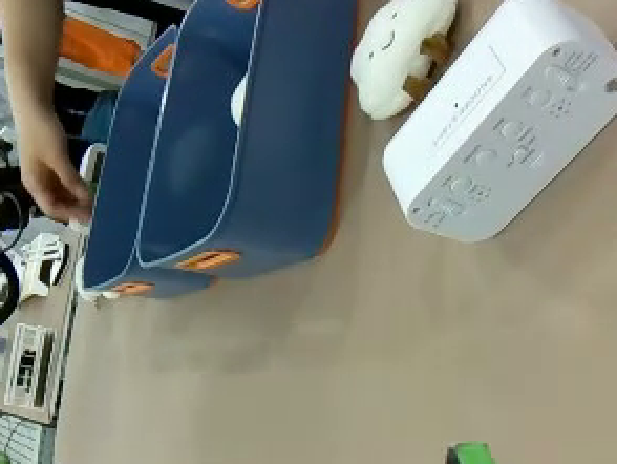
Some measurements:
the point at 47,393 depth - 2036 mm
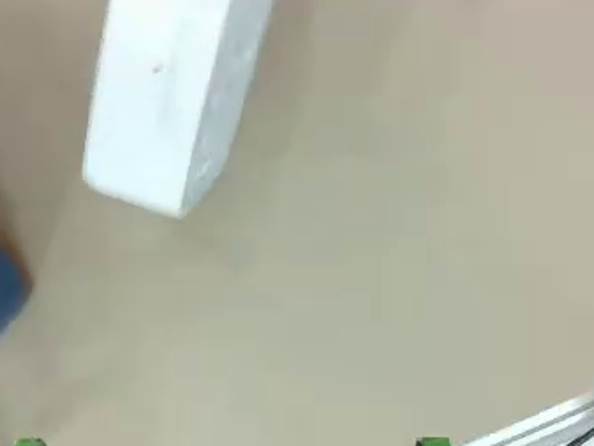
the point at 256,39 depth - 282 mm
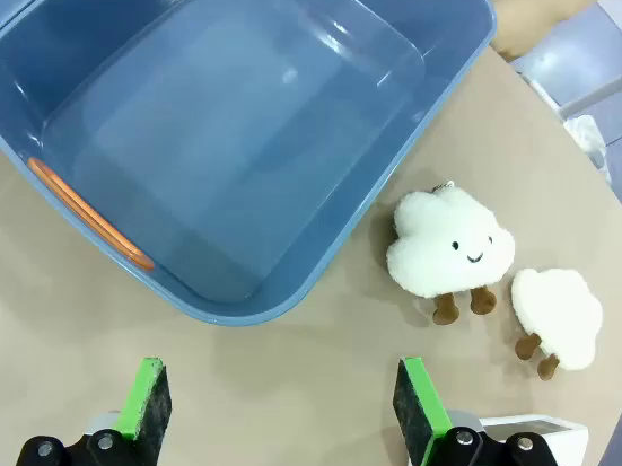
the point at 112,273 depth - 229 mm
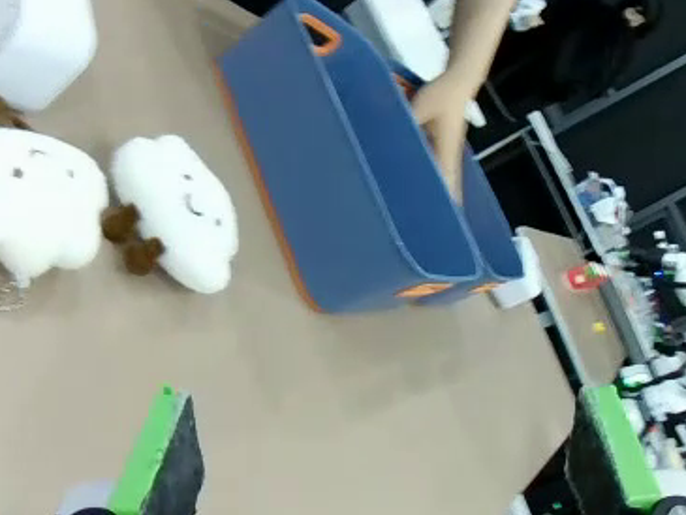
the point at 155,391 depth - 359 mm
